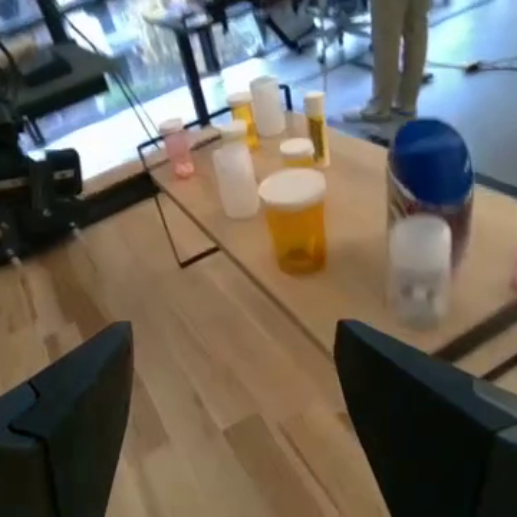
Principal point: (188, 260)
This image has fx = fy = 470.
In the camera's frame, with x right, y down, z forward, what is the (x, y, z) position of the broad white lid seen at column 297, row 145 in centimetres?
(8.0, -9.0, 36.8)

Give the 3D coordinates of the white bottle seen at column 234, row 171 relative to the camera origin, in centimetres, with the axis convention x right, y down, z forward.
(3.2, -7.4, 39.3)

